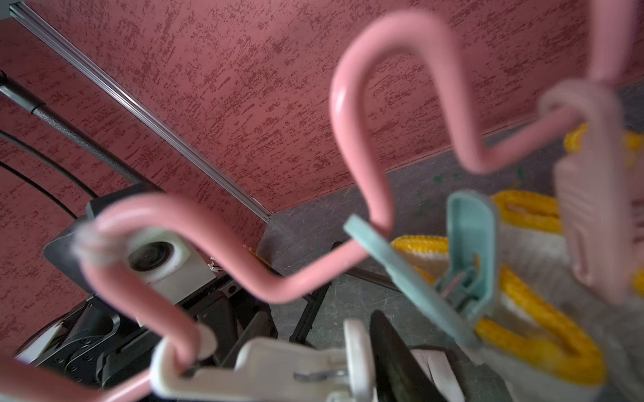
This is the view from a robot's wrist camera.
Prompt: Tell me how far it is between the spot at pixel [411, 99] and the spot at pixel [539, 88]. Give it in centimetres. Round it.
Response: 25 cm.

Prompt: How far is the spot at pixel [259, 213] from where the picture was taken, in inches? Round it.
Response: 42 in.

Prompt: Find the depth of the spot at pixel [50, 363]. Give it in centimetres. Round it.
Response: 18 cm.

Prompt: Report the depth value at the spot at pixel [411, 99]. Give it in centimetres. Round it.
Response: 55 cm.

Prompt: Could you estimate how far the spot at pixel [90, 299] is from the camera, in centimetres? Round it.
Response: 20 cm.

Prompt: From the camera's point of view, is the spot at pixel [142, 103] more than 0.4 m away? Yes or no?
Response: Yes.

